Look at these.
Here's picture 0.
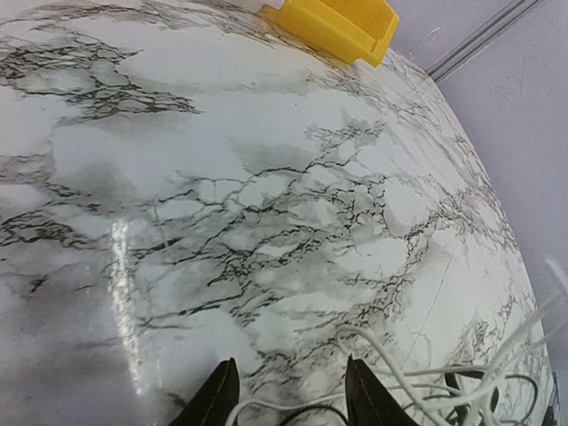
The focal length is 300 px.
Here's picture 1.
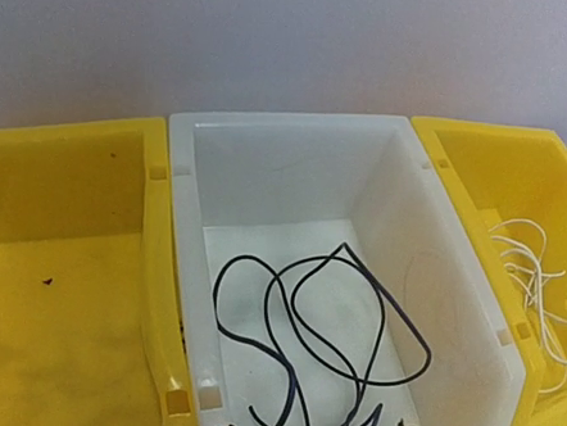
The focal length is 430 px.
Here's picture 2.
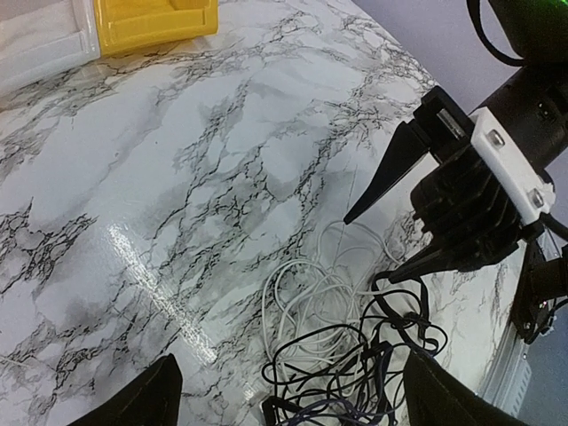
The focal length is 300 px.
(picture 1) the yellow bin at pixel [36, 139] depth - 17 cm
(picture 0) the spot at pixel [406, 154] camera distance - 27 cm
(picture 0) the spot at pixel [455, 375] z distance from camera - 17 cm
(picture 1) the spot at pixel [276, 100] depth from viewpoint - 24 cm
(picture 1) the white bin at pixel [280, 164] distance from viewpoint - 21 cm
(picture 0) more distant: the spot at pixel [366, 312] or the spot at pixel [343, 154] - The spot at pixel [343, 154]
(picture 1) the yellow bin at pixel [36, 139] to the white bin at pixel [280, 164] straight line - 12 cm
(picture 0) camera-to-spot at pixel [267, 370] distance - 11 cm
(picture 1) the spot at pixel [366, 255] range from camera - 25 cm
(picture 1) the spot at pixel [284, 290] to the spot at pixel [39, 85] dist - 16 cm
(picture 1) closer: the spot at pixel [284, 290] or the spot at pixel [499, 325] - The spot at pixel [499, 325]
